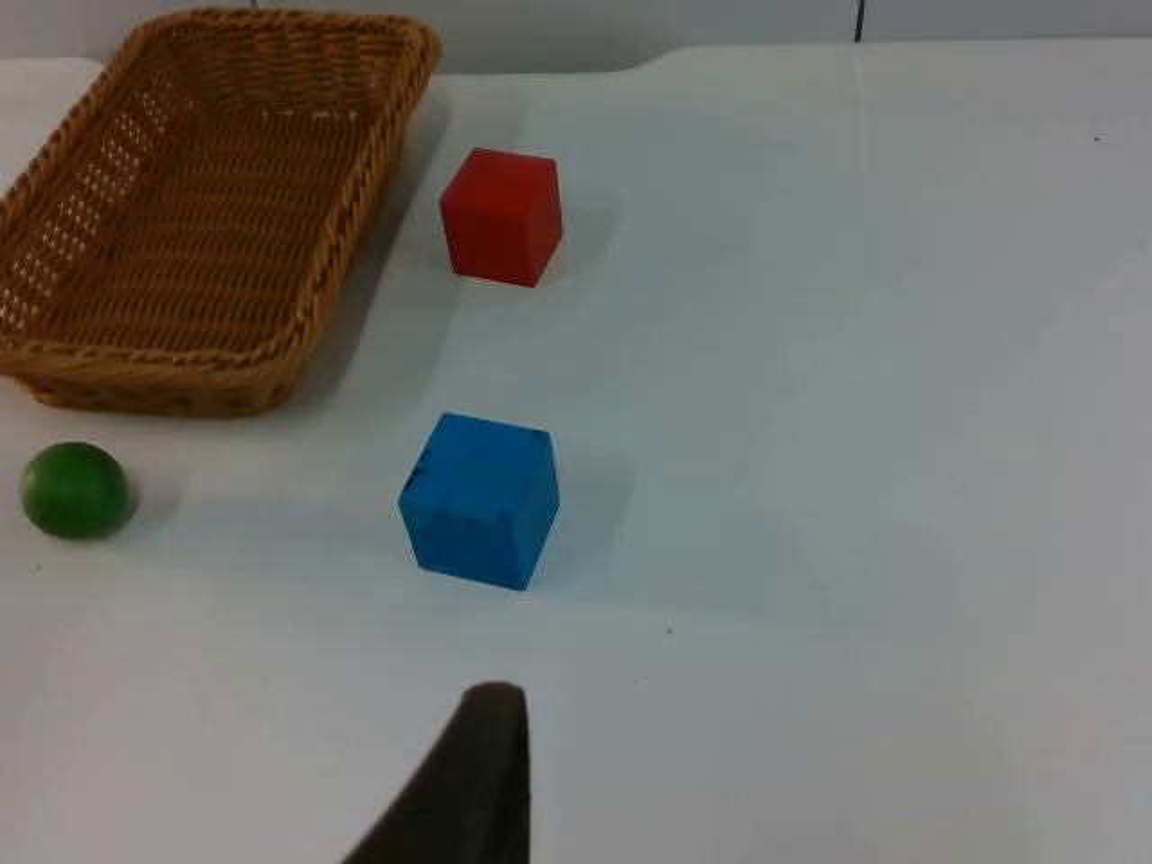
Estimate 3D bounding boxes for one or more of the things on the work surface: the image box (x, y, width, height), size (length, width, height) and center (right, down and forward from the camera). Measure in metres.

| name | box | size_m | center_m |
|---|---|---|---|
| blue cube | [400, 414, 160, 176] | [0.051, 0.050, 0.051] | [-0.037, 0.032, 0.456] |
| green ball | [22, 443, 109, 97] | [0.039, 0.030, 0.040] | [-0.215, 0.031, 0.483] |

